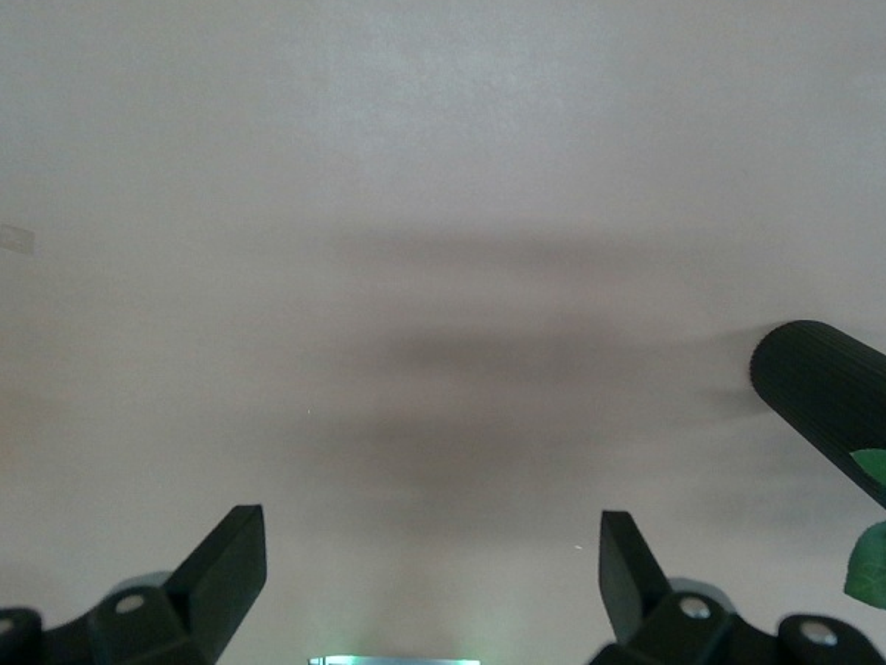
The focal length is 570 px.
Q: Fingertips: closer than 22 inches to the black ribbed cylinder? True or false?
A: true
